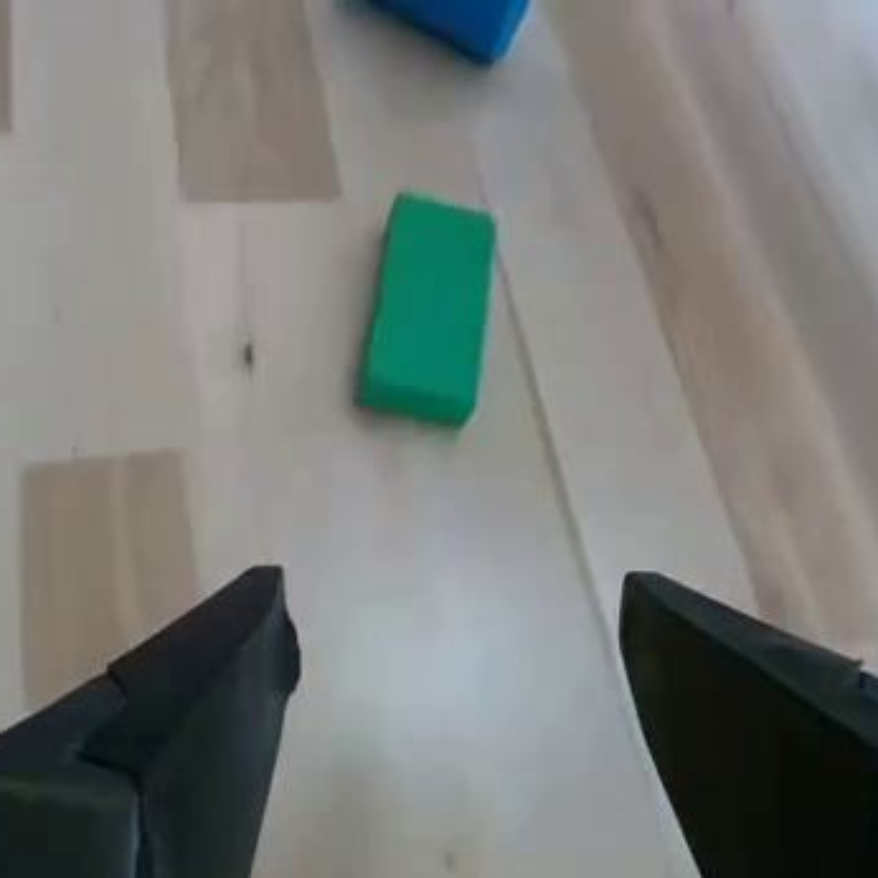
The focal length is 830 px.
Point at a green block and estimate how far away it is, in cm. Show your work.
Position in the image: (427, 338)
Opposite edges: (379, 300), (487, 320)
Size in the image = √((487 − 379)² + (320 − 300)²) = 110 px
Actual size ≈ 2.8 cm
Distance = focal length × actual size / size in the image = 830 × 2.8 / 110 = 21.1 cm
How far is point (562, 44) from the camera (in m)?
0.28
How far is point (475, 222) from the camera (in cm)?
22.7
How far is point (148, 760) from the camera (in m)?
0.06
